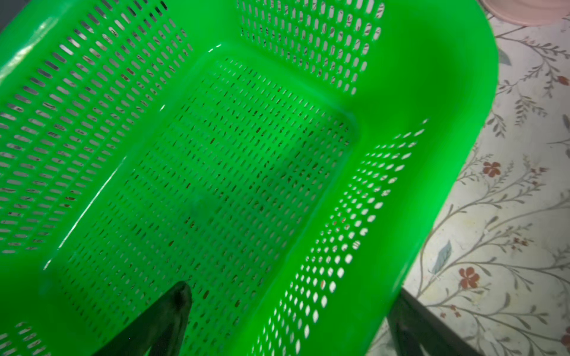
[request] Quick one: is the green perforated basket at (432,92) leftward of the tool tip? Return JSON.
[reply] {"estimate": false}
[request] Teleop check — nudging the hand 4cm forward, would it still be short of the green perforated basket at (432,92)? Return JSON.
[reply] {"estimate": true}
